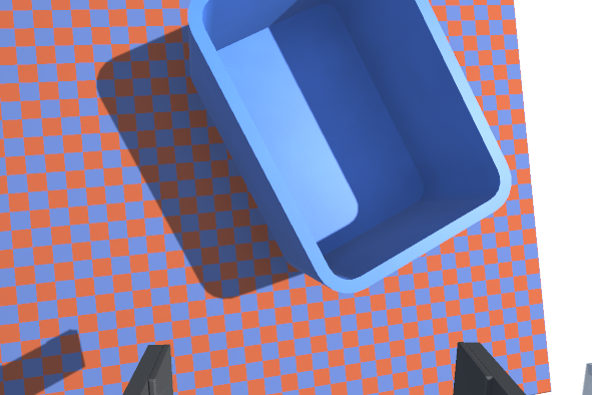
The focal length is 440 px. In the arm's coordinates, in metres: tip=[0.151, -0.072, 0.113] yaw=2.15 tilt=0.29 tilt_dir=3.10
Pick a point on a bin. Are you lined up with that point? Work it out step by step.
Bin: at (344, 113)
Spot straight below the gripper: (239, 275)
Offset right in the picture ≈ 0.073 m
Offset up in the picture ≈ 0.110 m
Picture right, in the arm's axes = (cos(yaw), sin(yaw)) = (cos(2.15), sin(2.15)) = (-0.547, 0.837)
Picture up, in the arm's axes = (-sin(yaw), cos(yaw)) = (-0.837, -0.547)
Move = offset right × picture right + offset up × picture up = 0.073 × (-0.547, 0.837) + 0.110 × (-0.837, -0.547) = (-0.132, 0.001) m
New position = tip + move = (0.151, -0.072) + (-0.132, 0.001) = (0.019, -0.071) m
Distance to move = √((-0.132)² + 0.001²) = 0.132 m
Lined up (within 0.02 m)? 0.132 ≥ 0.02, so no
